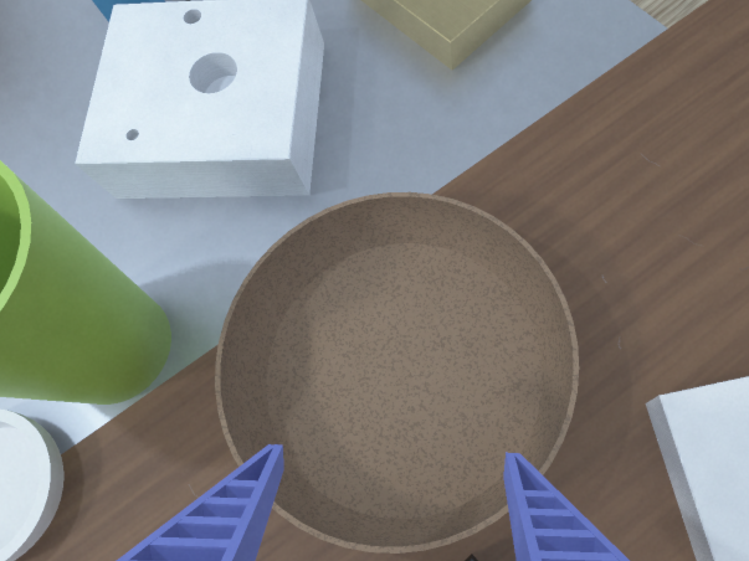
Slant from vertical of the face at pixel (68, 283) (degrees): 6
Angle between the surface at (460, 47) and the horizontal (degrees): 90
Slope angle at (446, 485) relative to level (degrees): 0
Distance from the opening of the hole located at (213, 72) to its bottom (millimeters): 16
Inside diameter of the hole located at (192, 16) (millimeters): 9
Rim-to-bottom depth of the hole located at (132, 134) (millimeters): 5
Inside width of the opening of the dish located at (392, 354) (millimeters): 129
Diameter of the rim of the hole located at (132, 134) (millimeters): 6
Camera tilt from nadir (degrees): 22
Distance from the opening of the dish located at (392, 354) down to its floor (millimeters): 29
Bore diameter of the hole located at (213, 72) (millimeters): 22
